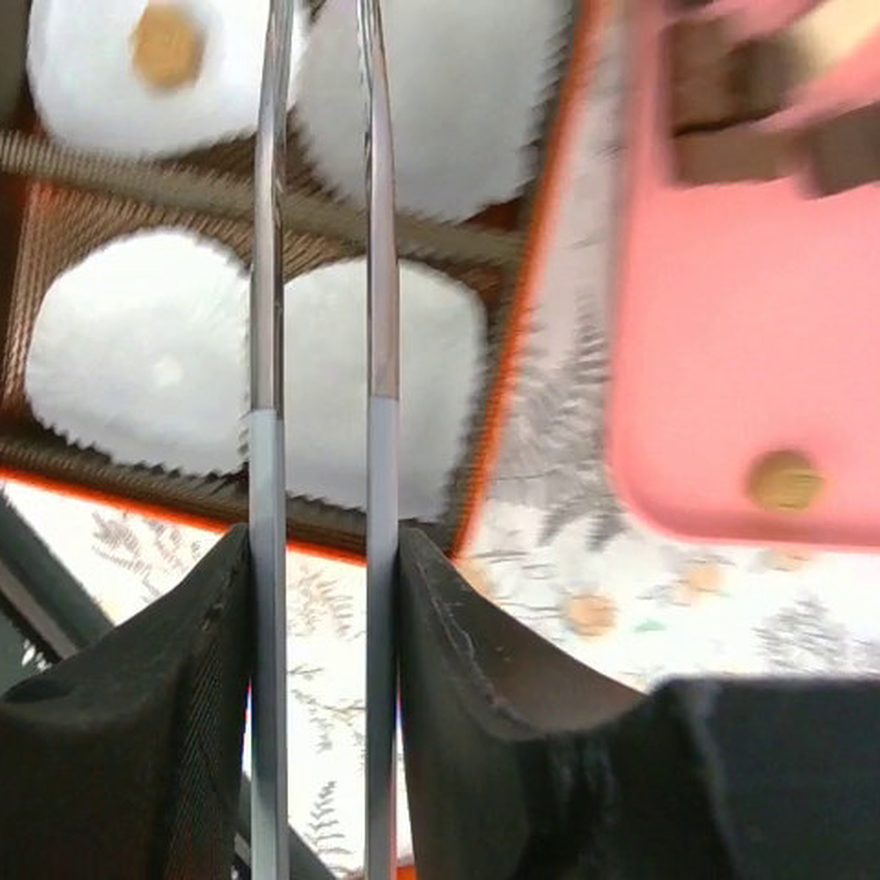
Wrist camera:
Prompt: Someone sees this photo reflected in a mirror. Which half, right or left, should they look at to find the part of the pink tray at x=829, y=356?
[A] right [B] left
Response: B

Prompt: Turning the photo upside down by flipping it top to bottom, on which side would the pink tray at x=829, y=356 appear, right or left?
[A] right [B] left
Response: A

